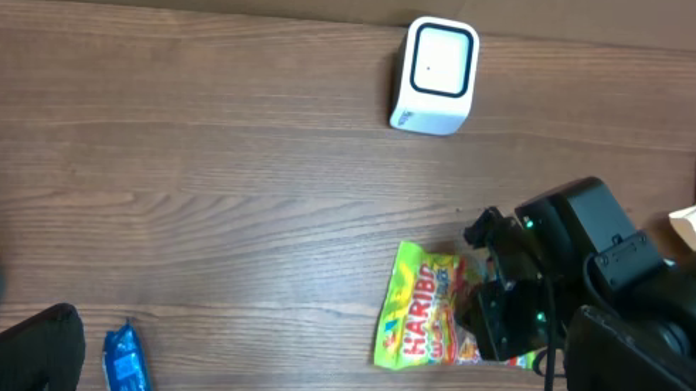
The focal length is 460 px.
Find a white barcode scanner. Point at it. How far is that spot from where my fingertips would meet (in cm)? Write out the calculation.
Where the fingertips would meet: pixel (316, 331), depth ≈ 9.5 cm
White barcode scanner: pixel (441, 44), depth ≈ 55.1 cm
Ahead = object depth - fingertip depth = 55.1 - 9.5 = 45.6 cm
Right of the fingertips ≈ 14.5 cm
Down from the fingertips ≈ -18.2 cm
Distance = sqrt(ahead^2 + right^2 + down^2) = sqrt(45.6^2 + 14.5^2 + (-18.2)^2) = 51.2 cm
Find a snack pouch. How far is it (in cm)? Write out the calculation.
Position in the image: (420, 339)
Opposite edges: (419, 245), (428, 363)
Size in the image = sqrt((428 - 419)^2 + (363 - 245)^2) = 118 px
Actual size ≈ 13.0 cm
Distance = focal length * actual size / size in the image = 460 * 13.0 / 118 = 50.7 cm
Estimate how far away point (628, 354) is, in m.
0.07
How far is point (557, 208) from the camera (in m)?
0.34
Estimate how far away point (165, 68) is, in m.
0.58
